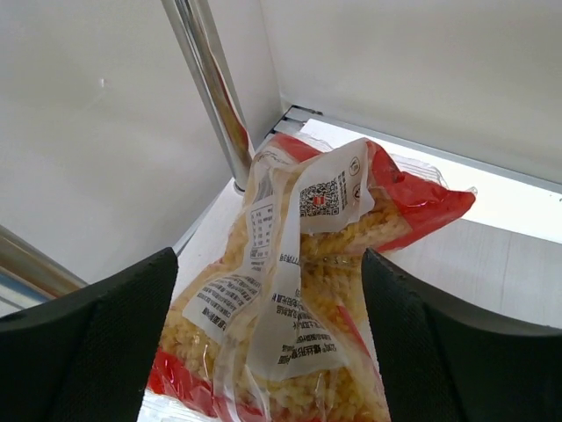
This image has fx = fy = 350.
- Guess how far the spot at pixel <402, 171> is from the lens.
A) 19.7 cm
B) 12.2 cm
C) 31.8 cm
D) 7.5 cm
- A) 19.7 cm
- depth check: the spot at pixel <148, 54> vs the spot at pixel <299, 67>, which is farther
A) the spot at pixel <299, 67>
B) the spot at pixel <148, 54>
- A) the spot at pixel <299, 67>
- The spot at pixel <140, 330> — depth?
A) 11.1 cm
B) 6.8 cm
- A) 11.1 cm
- In terms of depth, which comes first from the camera: the spot at pixel <416, 124> or the spot at pixel <114, 169>?
A) the spot at pixel <416, 124>
B) the spot at pixel <114, 169>
- B) the spot at pixel <114, 169>
- Estimate the distance from the camera to the spot at pixel <151, 70>.
A) 31.4 cm
B) 58.9 cm
- A) 31.4 cm
- Give me the direct distance from the spot at pixel <299, 67> to the spot at pixel <151, 70>.
A) 9.5 cm
B) 4.5 cm
C) 19.9 cm
D) 2.1 cm
- C) 19.9 cm
- The spot at pixel <402, 171> is how far from the spot at pixel <114, 169>?
A) 53.9 cm
B) 112.9 cm
C) 25.7 cm
- C) 25.7 cm
